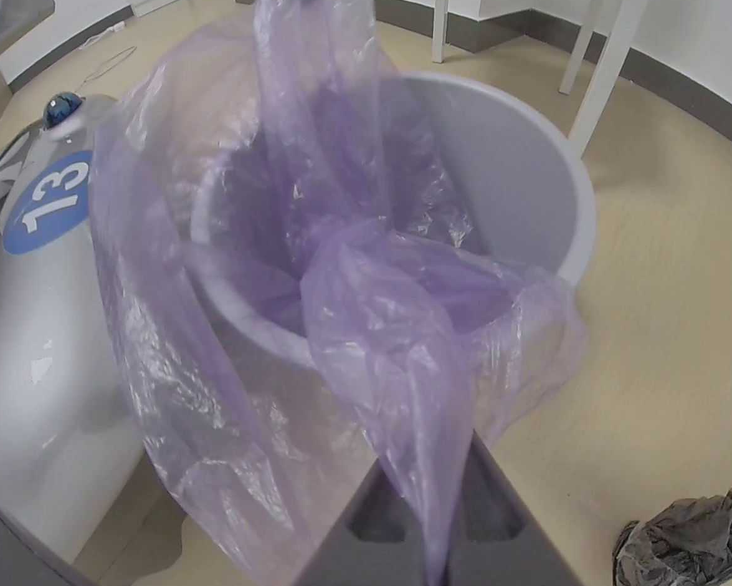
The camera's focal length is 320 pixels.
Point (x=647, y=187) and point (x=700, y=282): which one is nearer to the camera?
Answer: Point (x=700, y=282).
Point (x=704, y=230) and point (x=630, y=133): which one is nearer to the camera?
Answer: Point (x=704, y=230).
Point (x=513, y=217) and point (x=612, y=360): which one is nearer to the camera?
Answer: Point (x=513, y=217).
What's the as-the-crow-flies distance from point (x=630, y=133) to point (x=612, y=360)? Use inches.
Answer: 21.0 inches.
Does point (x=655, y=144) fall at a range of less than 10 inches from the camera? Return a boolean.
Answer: False
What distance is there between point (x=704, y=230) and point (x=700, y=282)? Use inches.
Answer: 5.0 inches.
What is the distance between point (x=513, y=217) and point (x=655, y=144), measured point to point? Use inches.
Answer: 23.9 inches.
